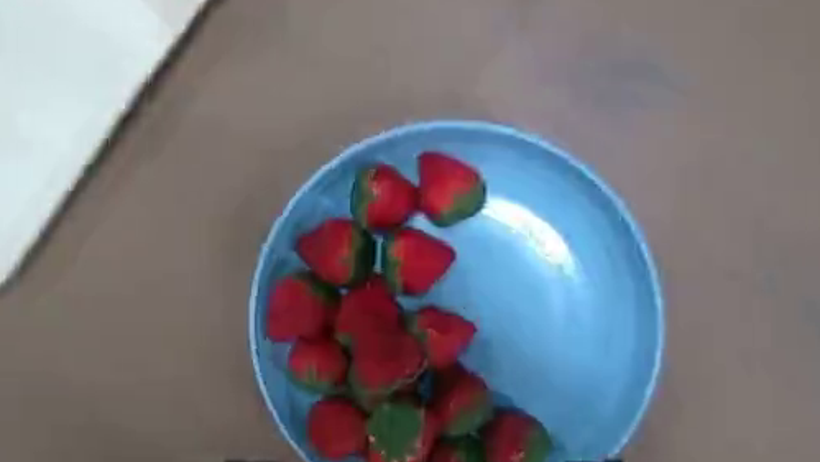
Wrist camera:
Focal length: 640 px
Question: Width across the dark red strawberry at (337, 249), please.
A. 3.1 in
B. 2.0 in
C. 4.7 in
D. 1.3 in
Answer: D

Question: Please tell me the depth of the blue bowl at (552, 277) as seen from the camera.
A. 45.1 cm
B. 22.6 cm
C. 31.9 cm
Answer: C

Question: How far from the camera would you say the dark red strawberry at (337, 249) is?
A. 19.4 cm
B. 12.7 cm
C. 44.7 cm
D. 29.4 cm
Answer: D

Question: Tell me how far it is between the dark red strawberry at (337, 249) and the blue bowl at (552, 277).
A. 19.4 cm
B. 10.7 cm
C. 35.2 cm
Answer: B

